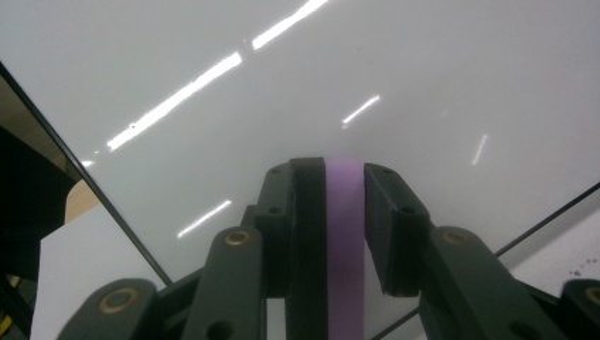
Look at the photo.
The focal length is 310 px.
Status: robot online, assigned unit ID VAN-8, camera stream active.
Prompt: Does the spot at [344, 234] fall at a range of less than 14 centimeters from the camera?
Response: Yep.

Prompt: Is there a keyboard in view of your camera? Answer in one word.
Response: No

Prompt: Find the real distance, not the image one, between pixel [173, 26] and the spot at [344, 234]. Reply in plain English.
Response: Approximately 11.6 centimeters.

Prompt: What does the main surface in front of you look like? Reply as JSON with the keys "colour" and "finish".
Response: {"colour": "white", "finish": "glossy"}

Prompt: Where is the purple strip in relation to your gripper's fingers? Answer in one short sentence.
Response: The purple strip is between the dark fingers of my gripper.

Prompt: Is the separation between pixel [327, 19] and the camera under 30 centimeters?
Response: Yep.

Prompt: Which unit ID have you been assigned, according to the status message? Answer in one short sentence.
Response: My assigned unit ID is VAN-8.

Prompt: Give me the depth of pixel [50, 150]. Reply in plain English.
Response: I'd estimate 126.5 centimeters.

